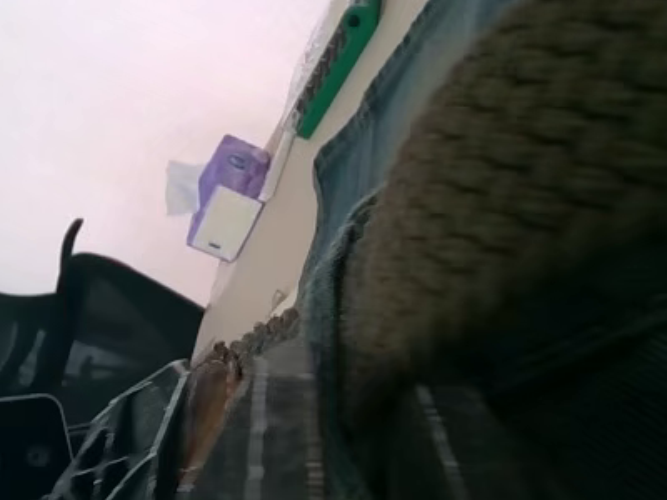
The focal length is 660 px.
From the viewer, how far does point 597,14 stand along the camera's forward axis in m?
0.084

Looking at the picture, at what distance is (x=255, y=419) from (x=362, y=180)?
0.348 m

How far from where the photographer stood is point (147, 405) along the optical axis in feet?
0.470

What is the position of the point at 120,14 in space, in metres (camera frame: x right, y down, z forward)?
(-0.307, -0.340, 0.950)

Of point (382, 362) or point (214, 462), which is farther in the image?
point (382, 362)

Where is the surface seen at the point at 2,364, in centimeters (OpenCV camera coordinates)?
(-56.2, 19.4, 107.5)

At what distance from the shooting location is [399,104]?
399 millimetres

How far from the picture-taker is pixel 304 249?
497mm

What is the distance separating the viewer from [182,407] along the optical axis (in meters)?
0.134

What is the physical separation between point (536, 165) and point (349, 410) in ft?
0.130

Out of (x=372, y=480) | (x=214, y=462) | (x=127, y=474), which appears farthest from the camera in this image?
(x=127, y=474)

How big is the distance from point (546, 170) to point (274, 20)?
88.5cm

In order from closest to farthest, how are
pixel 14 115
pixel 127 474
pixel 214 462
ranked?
pixel 214 462, pixel 127 474, pixel 14 115

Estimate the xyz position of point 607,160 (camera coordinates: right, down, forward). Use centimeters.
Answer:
(3.3, -1.1, 8.1)

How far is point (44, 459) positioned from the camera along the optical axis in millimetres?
203

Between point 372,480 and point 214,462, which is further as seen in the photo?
point 372,480

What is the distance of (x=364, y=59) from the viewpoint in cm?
54.2

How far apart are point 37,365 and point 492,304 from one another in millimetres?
1153

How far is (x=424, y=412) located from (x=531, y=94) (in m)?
0.041

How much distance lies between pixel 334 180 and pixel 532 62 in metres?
0.387

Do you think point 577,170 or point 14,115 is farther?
point 14,115

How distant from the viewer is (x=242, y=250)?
772 millimetres

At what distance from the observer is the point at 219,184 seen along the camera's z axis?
72.9 centimetres
